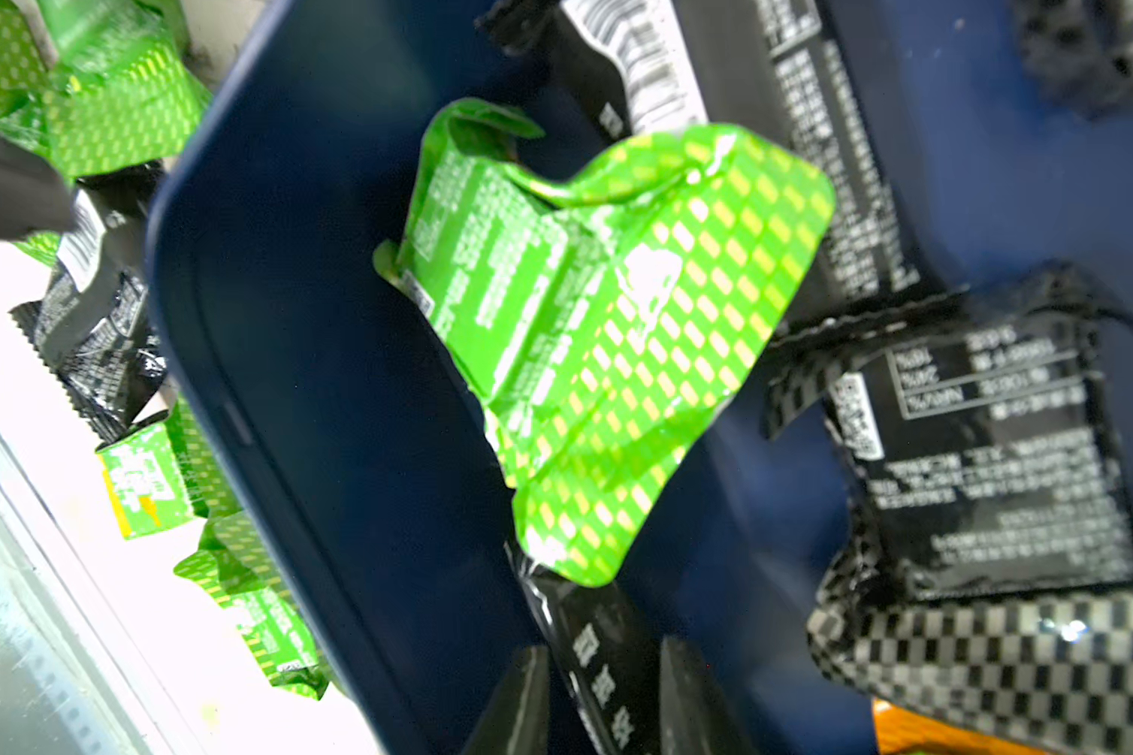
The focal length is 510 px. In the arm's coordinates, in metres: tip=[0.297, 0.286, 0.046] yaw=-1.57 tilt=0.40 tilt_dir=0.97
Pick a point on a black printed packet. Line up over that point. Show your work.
Black printed packet: pixel (618, 716)
Going straight down, the gripper lands at: (601, 673)
Offset right in the image ≈ 0.005 m
Offset up in the image ≈ -0.004 m
Image right, in the arm's axes = (cos(yaw), sin(yaw)) = (cos(-1.57), sin(-1.57)) = (0.001, -1.000)
Image up, in the arm's axes = (-sin(yaw), cos(yaw)) = (1.000, 0.001)
Move = offset right * image right + offset up * image up = 0.005 * (0.001, -1.000) + (-0.004) * (1.000, 0.001) = (-0.004, -0.005) m
Goal = tip + move = (0.297, 0.286) + (-0.004, -0.005) = (0.293, 0.281) m
Length of the move = sqrt((-0.004)^2 + (-0.005)^2) = 0.006 m
Lined up before the move (within 0.02 m)? 0.006 < 0.02, so yes
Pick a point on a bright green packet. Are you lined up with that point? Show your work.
Bright green packet: pixel (608, 332)
Going straight down, the gripper lands at: (601, 673)
Offset right in the image ≈ 0.002 m
Offset up in the image ≈ 0.061 m
Image right, in the arm's axes = (cos(yaw), sin(yaw)) = (cos(-1.57), sin(-1.57)) = (0.001, -1.000)
Image up, in the arm's axes = (-sin(yaw), cos(yaw)) = (1.000, 0.001)
Move = offset right * image right + offset up * image up = 0.002 * (0.001, -1.000) + 0.061 * (1.000, 0.001) = (0.061, -0.002) m
Goal = tip + move = (0.297, 0.286) + (0.061, -0.002) = (0.358, 0.284) m
Length of the move = sqrt(0.061^2 + (-0.002)^2) = 0.061 m
Lined up (within 0.02 m)? 0.061 >= 0.02, so no
